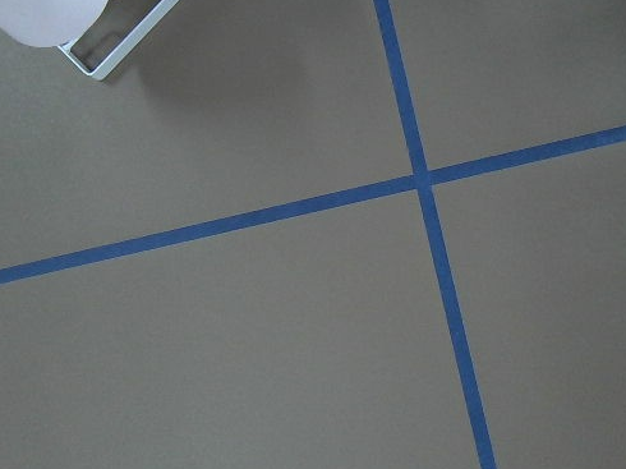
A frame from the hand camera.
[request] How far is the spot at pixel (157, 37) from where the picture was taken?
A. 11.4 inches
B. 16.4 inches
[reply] B
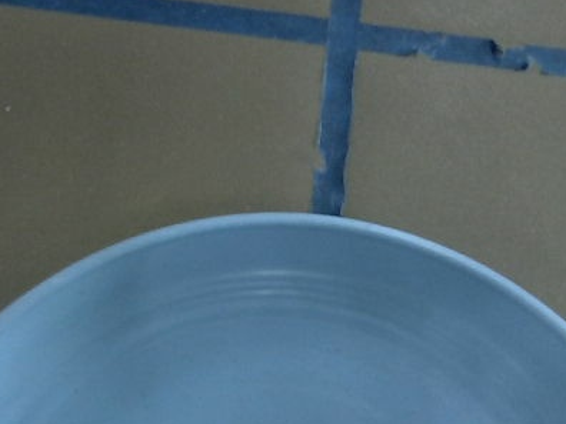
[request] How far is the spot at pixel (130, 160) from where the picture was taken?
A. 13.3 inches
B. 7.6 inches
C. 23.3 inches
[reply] B
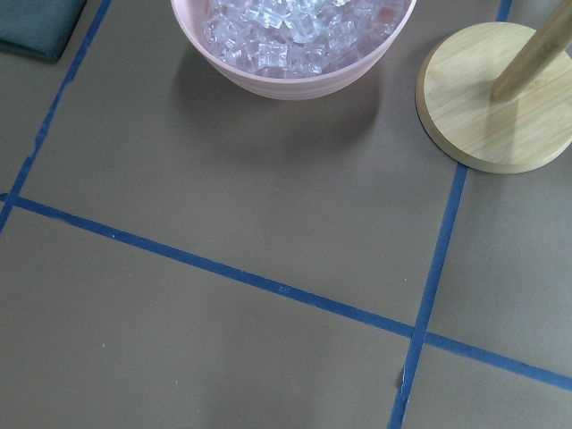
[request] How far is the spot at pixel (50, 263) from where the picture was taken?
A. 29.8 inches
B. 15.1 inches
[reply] B
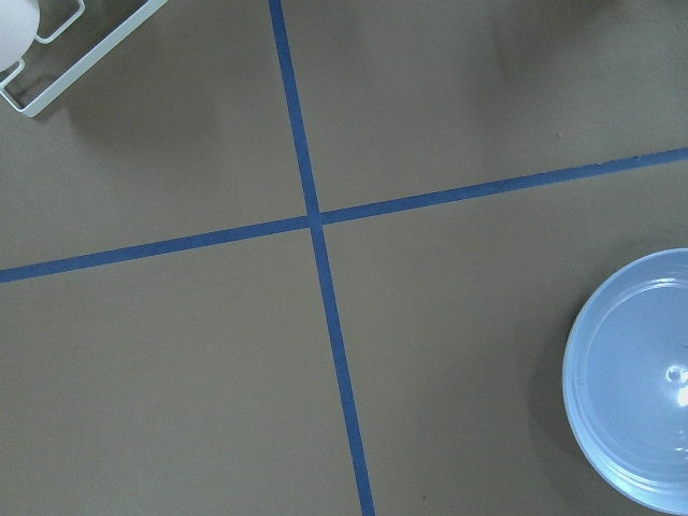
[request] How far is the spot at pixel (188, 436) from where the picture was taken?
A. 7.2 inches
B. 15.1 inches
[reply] B
